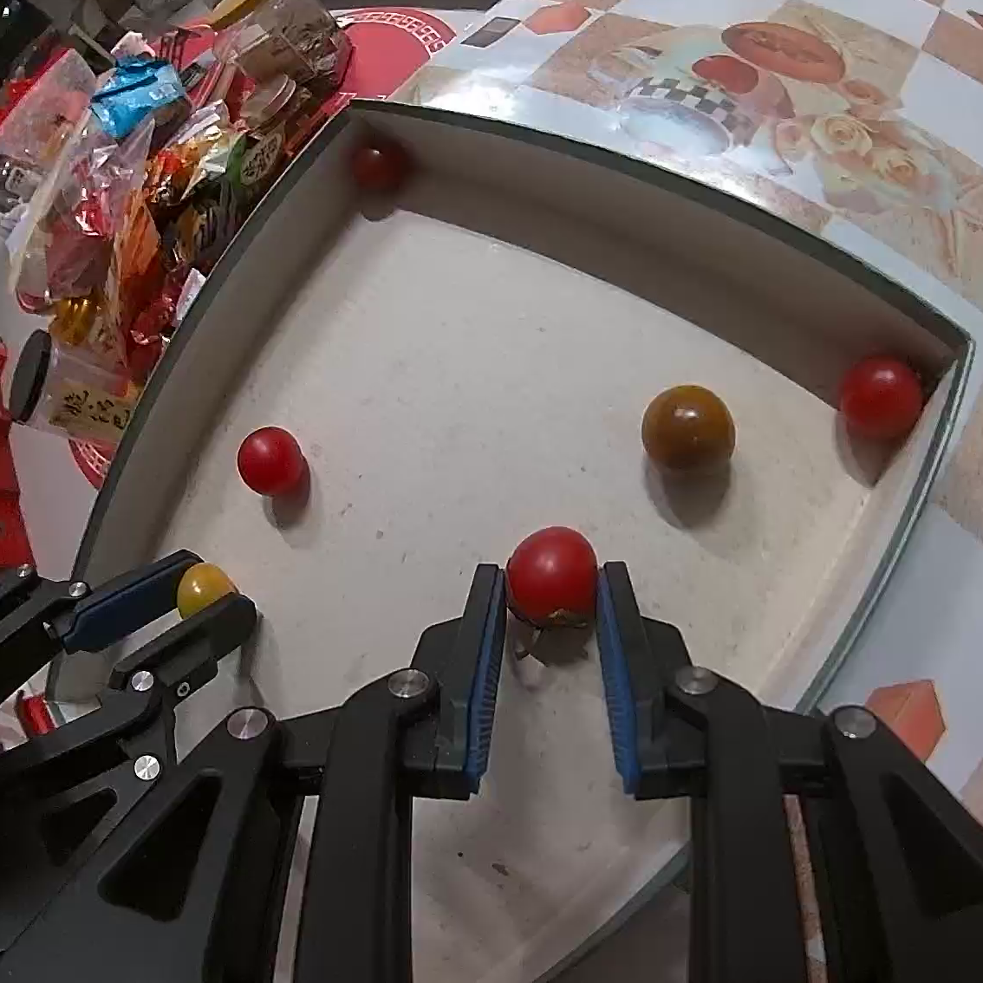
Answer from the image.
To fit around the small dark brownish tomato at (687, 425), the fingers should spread 21 millimeters.
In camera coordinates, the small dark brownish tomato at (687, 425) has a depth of 115 millimeters.
